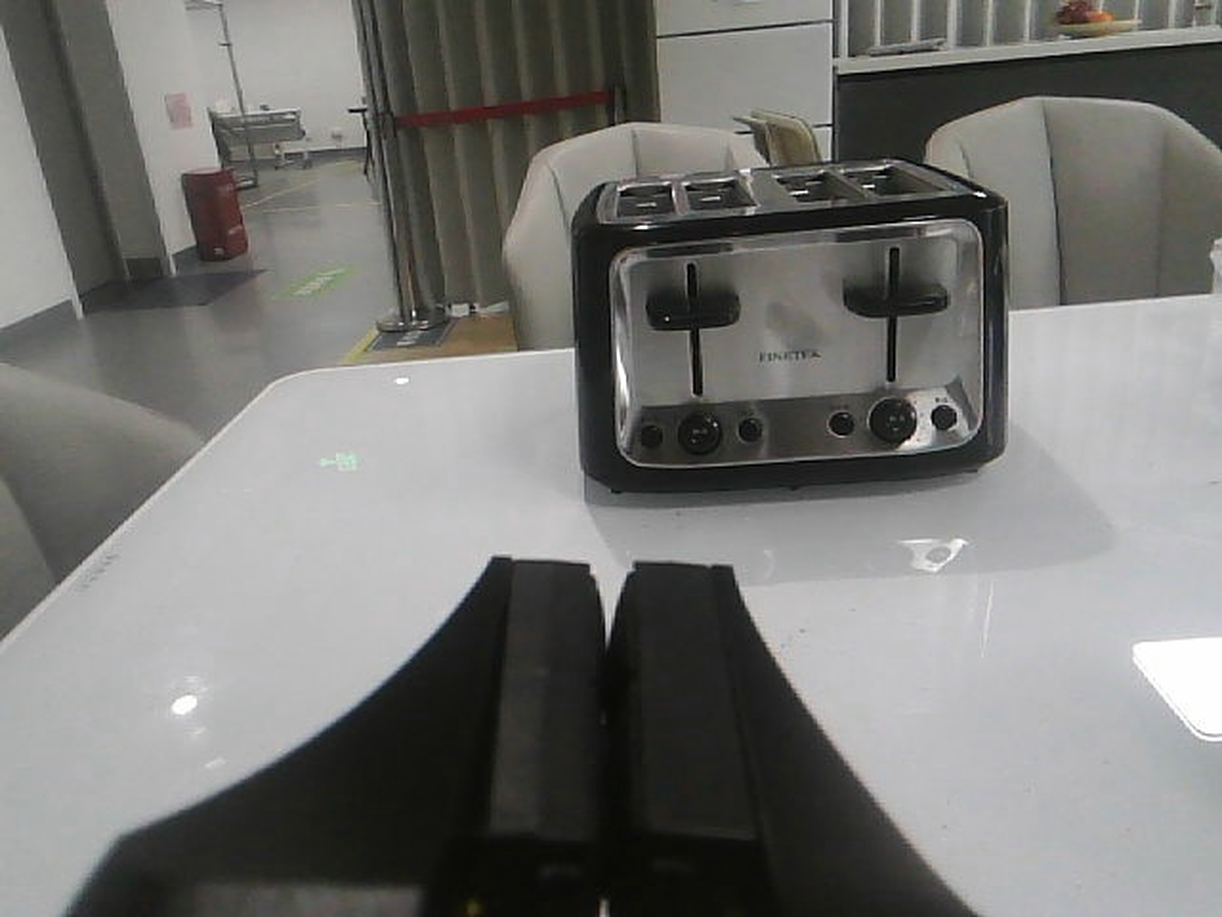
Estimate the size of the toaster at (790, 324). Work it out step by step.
Real size ≈ 25.0 cm
Edges: (575, 333), (1006, 316)
Size in pixels = √((1006 - 575)² + (333 - 316)²) = 431 px
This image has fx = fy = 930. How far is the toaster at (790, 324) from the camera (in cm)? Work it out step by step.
Distance from the camera = focal length · real size / size in pixels = 930 · 25.0 / 431 = 53.9 cm
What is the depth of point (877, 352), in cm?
55.2
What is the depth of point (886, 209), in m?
0.529
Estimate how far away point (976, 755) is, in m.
0.363
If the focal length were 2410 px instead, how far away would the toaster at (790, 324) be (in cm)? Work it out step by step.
Distance from the camera = focal length · real size / size in pixels = 2410 · 25.0 / 431 = 139.8 cm
